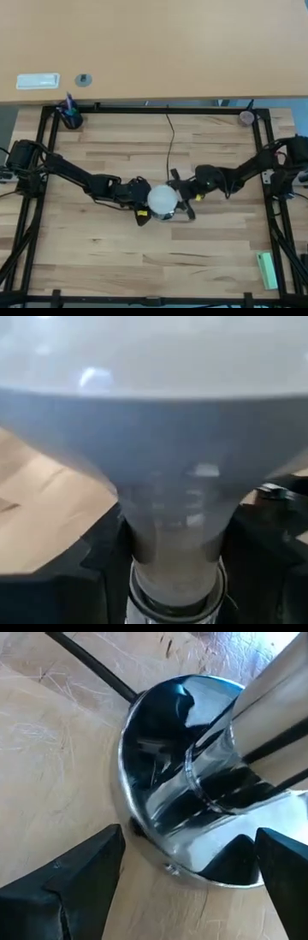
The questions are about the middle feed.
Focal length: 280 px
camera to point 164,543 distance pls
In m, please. That's 0.077 meters.
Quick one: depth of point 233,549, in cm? Its depth is about 8.7 centimeters.
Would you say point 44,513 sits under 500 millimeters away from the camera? yes
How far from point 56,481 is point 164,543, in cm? Roughly 18.9 centimeters.
